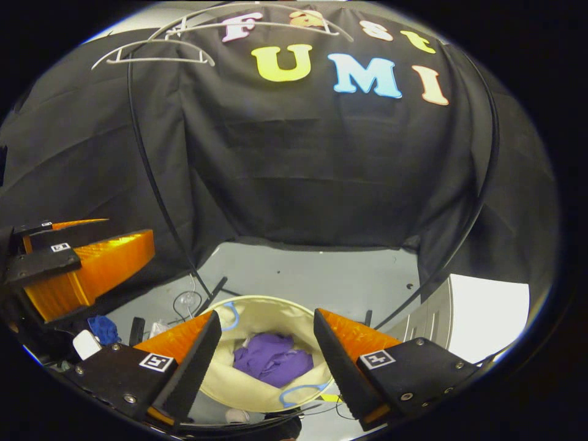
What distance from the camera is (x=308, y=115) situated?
0.822 m

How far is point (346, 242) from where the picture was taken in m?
1.302

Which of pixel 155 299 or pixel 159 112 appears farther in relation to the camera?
pixel 155 299

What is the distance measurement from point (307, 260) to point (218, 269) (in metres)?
0.645

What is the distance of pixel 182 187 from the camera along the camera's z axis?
3.272ft

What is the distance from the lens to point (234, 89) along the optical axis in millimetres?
765

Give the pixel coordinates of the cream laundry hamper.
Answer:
(264,312)

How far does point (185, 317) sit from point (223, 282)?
0.381 metres

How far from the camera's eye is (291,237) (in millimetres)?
1312

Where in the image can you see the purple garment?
(272, 358)

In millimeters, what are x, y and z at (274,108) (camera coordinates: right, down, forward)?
(-75, -627, 813)

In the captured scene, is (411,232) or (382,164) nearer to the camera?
(382,164)

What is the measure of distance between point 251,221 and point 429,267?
4.492ft

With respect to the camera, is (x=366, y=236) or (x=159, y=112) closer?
(x=159, y=112)

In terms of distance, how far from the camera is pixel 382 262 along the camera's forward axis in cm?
131.7

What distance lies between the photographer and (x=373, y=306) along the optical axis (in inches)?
41.52

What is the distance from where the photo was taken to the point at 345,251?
4.593 feet

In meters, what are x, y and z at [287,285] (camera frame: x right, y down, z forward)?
(-0.033, 0.476, 1.213)

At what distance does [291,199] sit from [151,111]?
38.87 inches
